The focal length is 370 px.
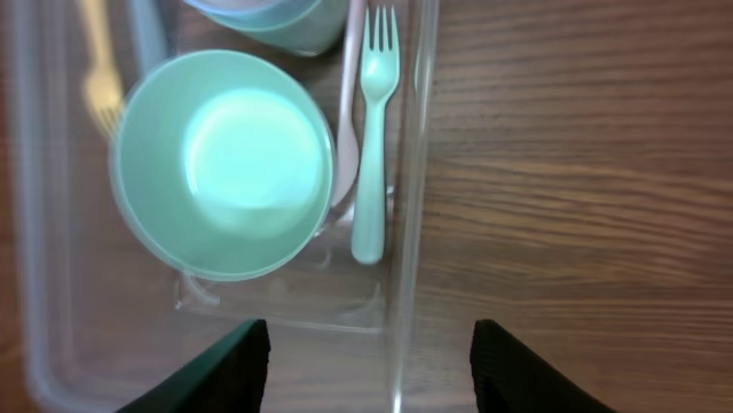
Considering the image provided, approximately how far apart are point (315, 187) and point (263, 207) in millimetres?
38

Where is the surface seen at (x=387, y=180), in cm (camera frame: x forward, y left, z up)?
(24.6, -1.6, 1.6)

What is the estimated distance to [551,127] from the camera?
0.756 feet

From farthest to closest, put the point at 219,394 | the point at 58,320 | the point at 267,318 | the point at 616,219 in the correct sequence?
the point at 58,320 > the point at 267,318 > the point at 616,219 > the point at 219,394

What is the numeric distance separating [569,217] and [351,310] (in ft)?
0.514

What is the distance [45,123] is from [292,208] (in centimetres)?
20.1

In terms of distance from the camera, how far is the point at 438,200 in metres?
0.244

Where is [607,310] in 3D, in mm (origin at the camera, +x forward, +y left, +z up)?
(240, -159, -68)

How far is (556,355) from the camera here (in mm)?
247

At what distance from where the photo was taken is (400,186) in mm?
246

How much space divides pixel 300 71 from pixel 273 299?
159 millimetres

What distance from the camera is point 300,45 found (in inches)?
8.19

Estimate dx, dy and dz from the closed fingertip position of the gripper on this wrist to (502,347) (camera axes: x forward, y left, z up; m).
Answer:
(-0.019, -0.028, 0.006)

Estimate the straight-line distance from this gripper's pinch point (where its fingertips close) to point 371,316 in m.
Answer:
0.169

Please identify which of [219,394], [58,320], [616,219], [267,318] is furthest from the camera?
[58,320]

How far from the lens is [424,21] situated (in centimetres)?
23.1

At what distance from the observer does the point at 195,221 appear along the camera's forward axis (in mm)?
232

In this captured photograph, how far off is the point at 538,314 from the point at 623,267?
6.1 centimetres

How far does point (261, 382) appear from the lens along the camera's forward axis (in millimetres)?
94

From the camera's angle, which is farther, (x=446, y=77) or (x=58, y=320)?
(x=58, y=320)

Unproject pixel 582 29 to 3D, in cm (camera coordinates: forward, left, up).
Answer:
(22.2, -13.2, 10.6)

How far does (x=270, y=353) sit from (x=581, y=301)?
21.7cm

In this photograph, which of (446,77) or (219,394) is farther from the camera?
(446,77)

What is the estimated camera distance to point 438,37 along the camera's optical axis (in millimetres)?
231

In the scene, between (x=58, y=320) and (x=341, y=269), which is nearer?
(x=341, y=269)

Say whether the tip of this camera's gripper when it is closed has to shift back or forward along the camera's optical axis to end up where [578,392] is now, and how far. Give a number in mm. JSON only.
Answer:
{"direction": "back", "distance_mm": 35}

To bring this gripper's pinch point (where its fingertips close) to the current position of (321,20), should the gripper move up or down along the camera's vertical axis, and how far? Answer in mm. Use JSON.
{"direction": "up", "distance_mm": 129}
